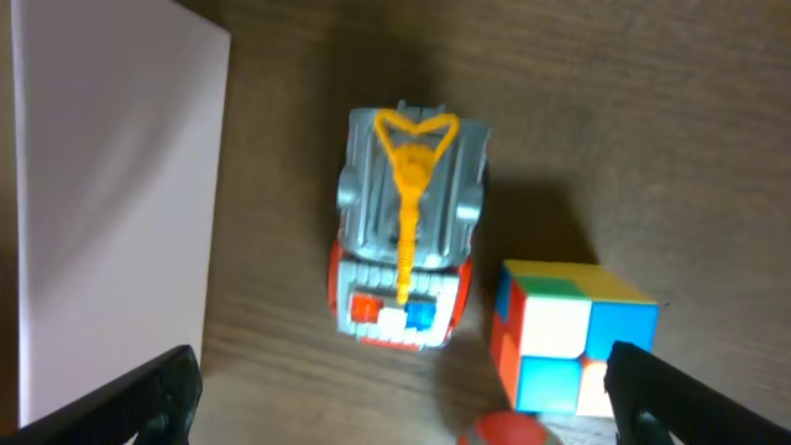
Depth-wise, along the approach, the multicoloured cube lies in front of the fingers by 2.1in.
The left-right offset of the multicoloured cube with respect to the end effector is 2.6in to the right.
